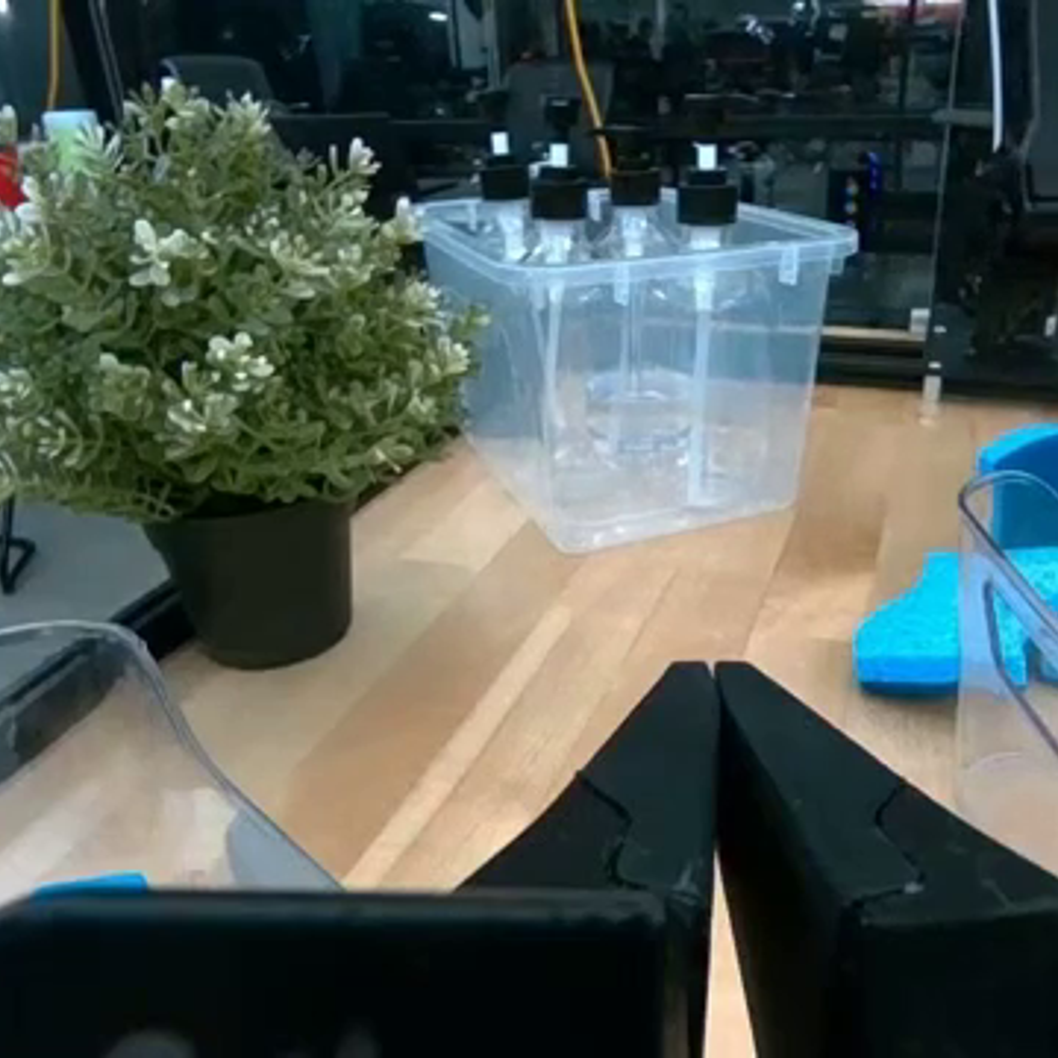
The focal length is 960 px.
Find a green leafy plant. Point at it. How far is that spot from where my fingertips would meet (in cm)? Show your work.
Where the fingertips would meet: at (714, 706), depth: about 11.0 cm
Green leafy plant: at (201, 362), depth: about 30.1 cm
Forward = object depth - fingertip depth = 30.1 - 11.0 = 19.1 cm
Right of the fingertips: about -14.5 cm
Down from the fingertips: about -7.5 cm
Total distance = sqrt(forward^2 + right^2 + down^2) = sqrt(19.1^2 + (-14.5)^2 + (-7.5)^2) = 25.1 cm
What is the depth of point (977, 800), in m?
0.311
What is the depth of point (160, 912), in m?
0.034
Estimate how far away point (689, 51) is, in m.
3.384
